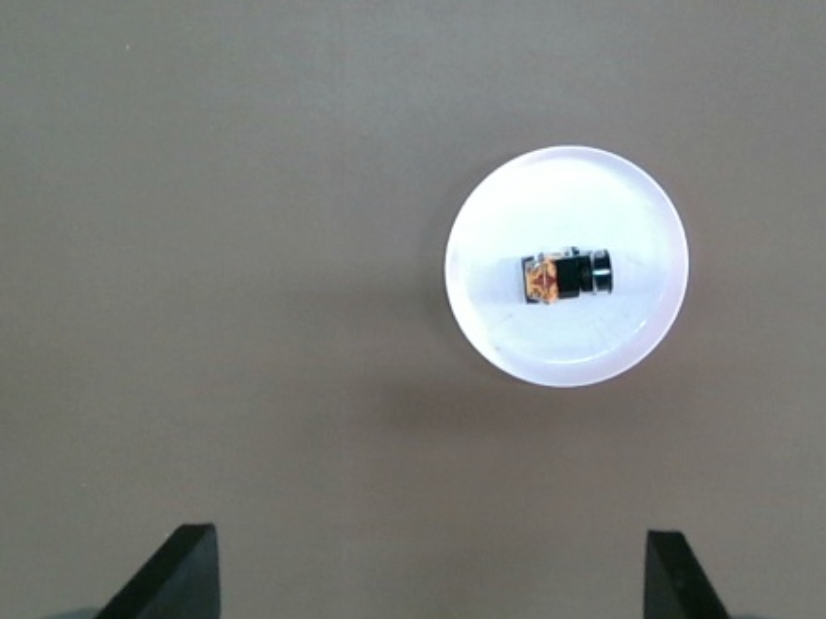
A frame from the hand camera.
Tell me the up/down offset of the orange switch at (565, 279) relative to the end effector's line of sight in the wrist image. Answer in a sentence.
To bring the jaws onto the orange switch at (565, 279) vertically in the wrist view, the gripper should travel 1.8 cm up.
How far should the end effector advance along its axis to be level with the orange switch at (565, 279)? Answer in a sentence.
Measured along the approach axis, the fingertips are short of the orange switch at (565, 279) by 38.4 cm.
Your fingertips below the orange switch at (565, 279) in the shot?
Yes.
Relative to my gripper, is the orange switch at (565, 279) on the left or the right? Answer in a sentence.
Relative to my fingers, the orange switch at (565, 279) is on my right.
